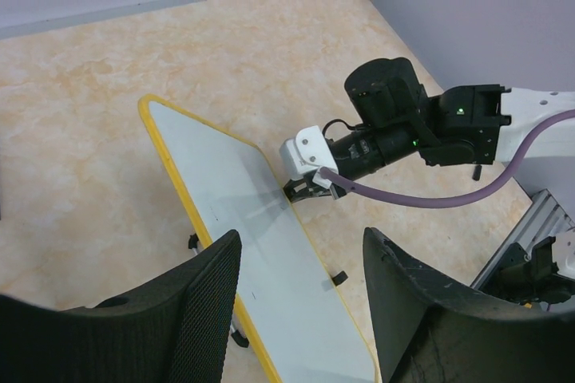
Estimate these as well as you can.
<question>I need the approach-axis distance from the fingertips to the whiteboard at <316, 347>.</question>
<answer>0.9cm.</answer>
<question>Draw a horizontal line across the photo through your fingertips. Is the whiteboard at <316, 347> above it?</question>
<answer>No.</answer>
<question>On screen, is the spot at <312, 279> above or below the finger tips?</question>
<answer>In the picture, the spot at <312, 279> is below the finger tips.</answer>
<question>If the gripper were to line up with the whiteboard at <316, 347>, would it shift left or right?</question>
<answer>Right, I think.</answer>
